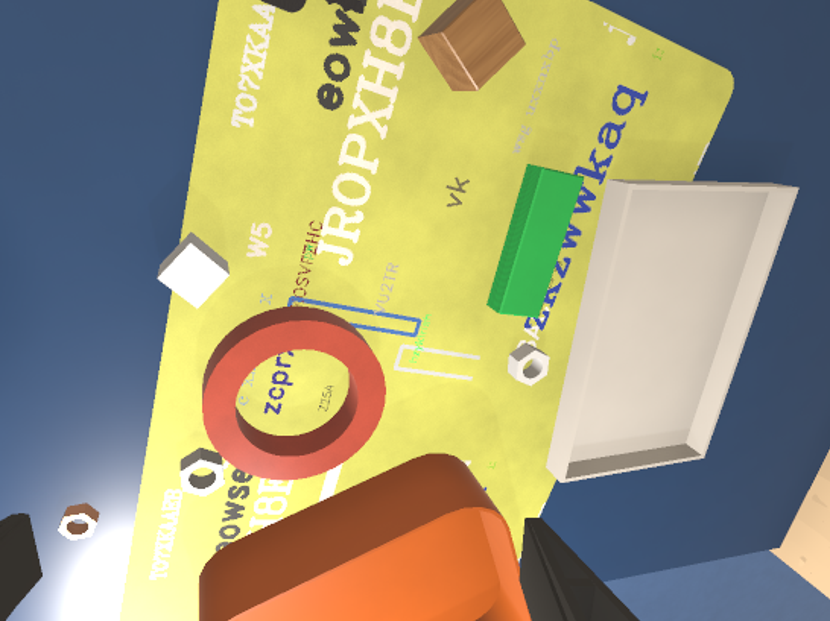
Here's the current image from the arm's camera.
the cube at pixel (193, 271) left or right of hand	Left
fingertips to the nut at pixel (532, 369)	31.8 cm
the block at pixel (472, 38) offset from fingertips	Right: 6.4 cm, up: 14.1 cm, forward: 20.4 cm
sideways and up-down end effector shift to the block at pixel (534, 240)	Right: 11.4 cm, up: 3.6 cm
